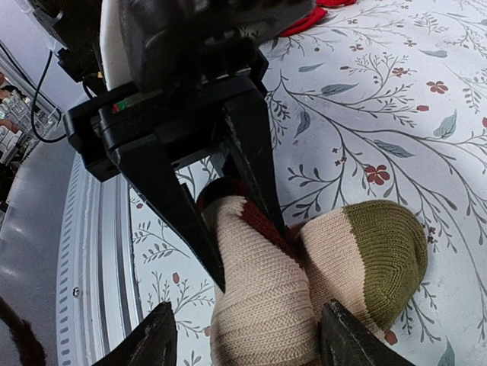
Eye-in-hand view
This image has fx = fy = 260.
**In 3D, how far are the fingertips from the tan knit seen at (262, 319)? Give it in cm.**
1.2 centimeters

